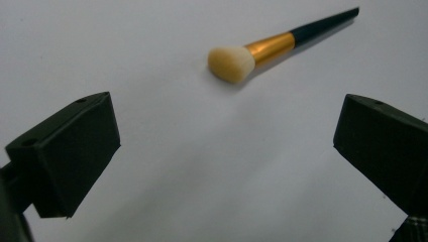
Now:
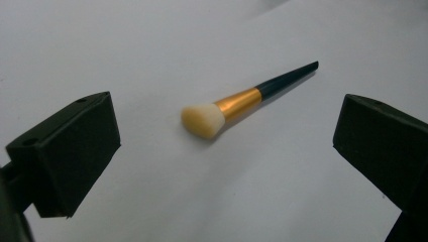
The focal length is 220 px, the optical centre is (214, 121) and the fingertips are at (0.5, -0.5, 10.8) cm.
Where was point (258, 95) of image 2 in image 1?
[292, 40]
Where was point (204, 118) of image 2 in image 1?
[234, 59]
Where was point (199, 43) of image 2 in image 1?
out of view
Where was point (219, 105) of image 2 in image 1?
[250, 48]
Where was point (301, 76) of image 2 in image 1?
[338, 23]
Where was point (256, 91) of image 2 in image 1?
[290, 35]
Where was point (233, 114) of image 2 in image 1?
[264, 59]
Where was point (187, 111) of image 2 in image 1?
[215, 51]
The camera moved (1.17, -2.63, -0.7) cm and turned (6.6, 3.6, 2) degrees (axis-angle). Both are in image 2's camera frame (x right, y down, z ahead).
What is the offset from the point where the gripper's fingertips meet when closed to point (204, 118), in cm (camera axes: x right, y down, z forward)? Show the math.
Match in image 1: (234, 59)
Lens distortion: small
Without the rotation = (234, 59) rotated by (-6.6, -3.6, -2) degrees = (218, 85)
Disparity in y = 85 - 118 = -33 px
Pixels from centre = 85 - 121 = -36 px
Depth = (focal length * move down - pixels from centre * move ahead) / disparity = (220 * (-2.63) - (-36) * (-0.7)) / (-33) = (-578.6 - 25.2) / (-33) = -603.8 / (-33) = 18.3 cm
Right of the camera = (x - centre x) * depth / focal length = (204 - 214) * 18.3 / 220 = -0.8 cm
Down from the camera = (y - centre y) * depth / focal length = (118 - 121) * 18.3 / 220 = -0.2 cm
Offset = (right, down, depth) - fingertips = (-0.8, -0.2, 18.3) - (0.5, -0.5, 10.8) = (-1.3, 0.3, 7.5) cm
Would closing now pinch that exact spot? no
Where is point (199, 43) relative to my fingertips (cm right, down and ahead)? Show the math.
Match in image 1: out of view, so can't triangulate
Depth by eye ~ 25.8 cm
Right of the camera = (x - centre x) * depth / focal length = (199 - 214) * 25.8 / 220 = -1.8 cm
Down from the camera = (y - centre y) * depth / focal length = (43 - 121) * 25.8 / 220 = -9.1 cm
Offset = (right, down, depth) - fingertips = (-1.8, -9.1, 25.8) - (0.5, -0.5, 10.8) = (-2.3, -8.6, 15.0) cm
Would closing now pinch that exact spot? no
